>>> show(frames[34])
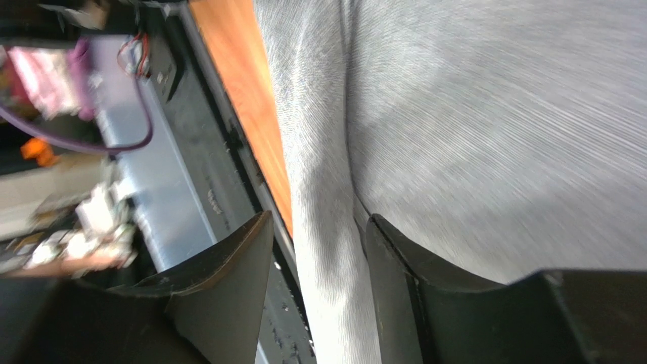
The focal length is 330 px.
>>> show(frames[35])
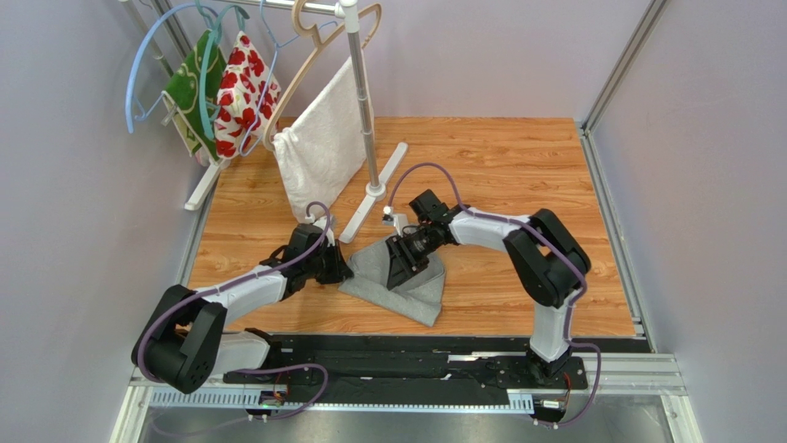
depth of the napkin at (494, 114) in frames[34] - 118 mm.
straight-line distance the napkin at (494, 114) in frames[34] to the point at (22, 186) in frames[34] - 4107 mm.
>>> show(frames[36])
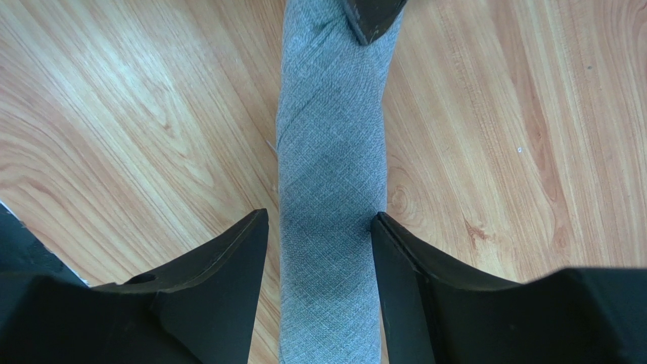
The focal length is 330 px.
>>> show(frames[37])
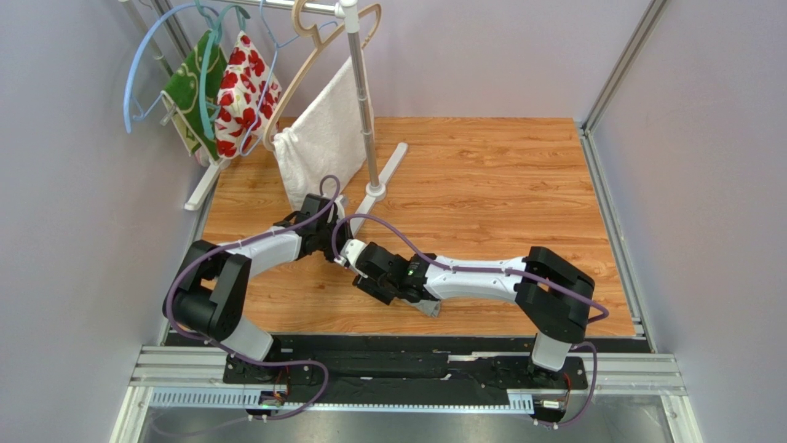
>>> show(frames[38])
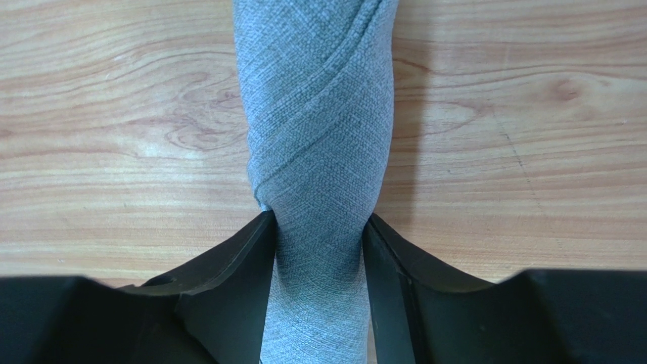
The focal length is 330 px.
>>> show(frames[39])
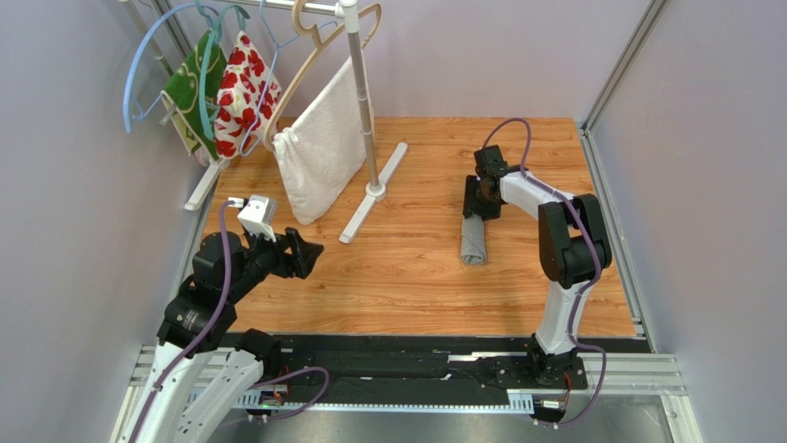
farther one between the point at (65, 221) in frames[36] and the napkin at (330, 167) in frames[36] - The point at (65, 221) in frames[36].
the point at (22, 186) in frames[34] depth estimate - 3054 mm.
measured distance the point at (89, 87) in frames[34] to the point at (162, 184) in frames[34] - 363 mm.
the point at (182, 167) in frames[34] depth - 396 mm.
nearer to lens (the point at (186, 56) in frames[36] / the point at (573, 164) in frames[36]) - The point at (186, 56) in frames[36].
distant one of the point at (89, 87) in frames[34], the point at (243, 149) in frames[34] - The point at (89, 87) in frames[34].
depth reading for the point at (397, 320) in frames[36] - 97 mm.
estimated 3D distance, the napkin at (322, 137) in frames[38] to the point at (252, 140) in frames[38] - 27 mm.
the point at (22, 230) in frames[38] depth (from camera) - 184 mm.
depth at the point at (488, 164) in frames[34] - 125 mm.
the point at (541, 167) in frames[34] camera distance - 112 mm.
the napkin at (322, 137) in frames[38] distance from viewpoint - 112 mm.
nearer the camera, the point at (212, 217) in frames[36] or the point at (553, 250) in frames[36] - The point at (212, 217) in frames[36].
